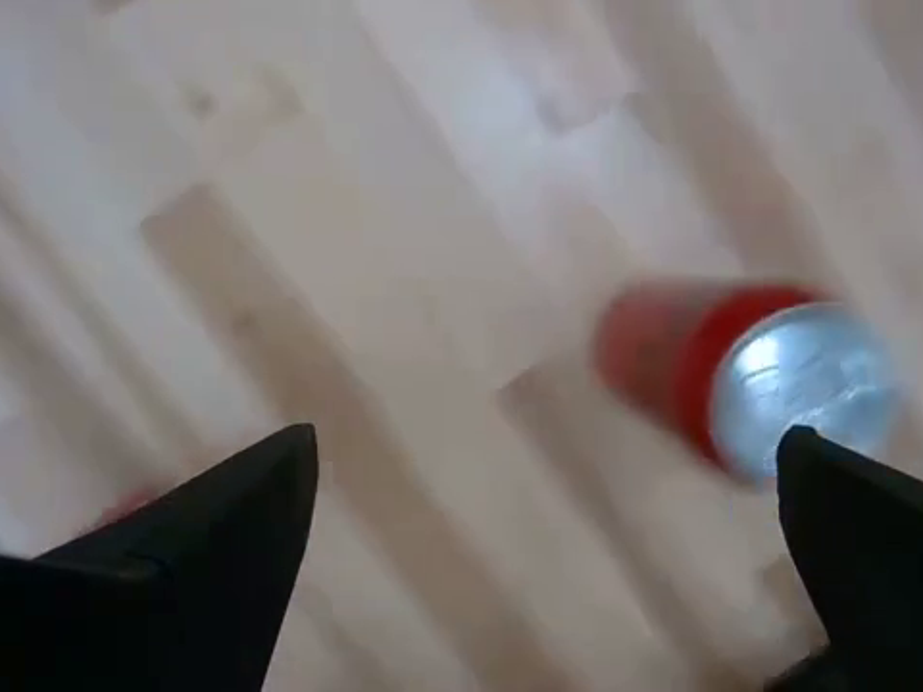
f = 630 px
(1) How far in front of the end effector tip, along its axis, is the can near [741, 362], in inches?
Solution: 2.4 inches
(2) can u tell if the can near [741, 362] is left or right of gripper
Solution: right
